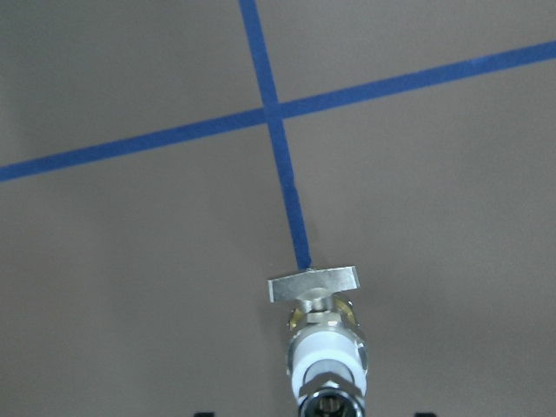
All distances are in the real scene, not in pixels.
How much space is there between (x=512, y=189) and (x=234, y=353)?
240 mm

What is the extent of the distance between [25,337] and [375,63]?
0.357 metres

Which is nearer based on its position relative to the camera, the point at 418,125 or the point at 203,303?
the point at 418,125

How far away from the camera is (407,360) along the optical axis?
0.995 feet

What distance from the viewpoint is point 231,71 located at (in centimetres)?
28.9

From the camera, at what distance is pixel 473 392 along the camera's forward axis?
0.985 feet

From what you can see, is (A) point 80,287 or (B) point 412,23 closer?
(B) point 412,23

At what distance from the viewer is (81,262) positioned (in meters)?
0.323

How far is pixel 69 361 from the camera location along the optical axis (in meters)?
0.337

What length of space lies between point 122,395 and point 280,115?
265mm

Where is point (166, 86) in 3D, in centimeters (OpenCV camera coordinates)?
(-8.3, -8.9, 29.6)

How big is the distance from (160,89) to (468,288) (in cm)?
26.9

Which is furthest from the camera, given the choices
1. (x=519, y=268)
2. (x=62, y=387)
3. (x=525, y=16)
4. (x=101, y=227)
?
(x=62, y=387)

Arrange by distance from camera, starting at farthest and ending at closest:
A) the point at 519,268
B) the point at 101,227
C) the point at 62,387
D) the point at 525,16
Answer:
the point at 62,387 → the point at 101,227 → the point at 519,268 → the point at 525,16

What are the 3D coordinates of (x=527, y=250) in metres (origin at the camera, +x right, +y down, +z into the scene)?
(0.176, 0.031, 0.281)

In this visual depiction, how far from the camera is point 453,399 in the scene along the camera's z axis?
30.3cm

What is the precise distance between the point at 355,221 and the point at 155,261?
15.8 centimetres

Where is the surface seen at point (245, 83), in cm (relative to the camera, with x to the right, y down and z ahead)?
(-2.4, -8.9, 29.0)

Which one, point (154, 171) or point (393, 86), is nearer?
point (393, 86)

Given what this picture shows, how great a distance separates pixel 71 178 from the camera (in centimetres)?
31.3

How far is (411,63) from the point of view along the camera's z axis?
0.275m

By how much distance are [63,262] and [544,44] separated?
386 millimetres

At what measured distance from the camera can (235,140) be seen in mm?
295
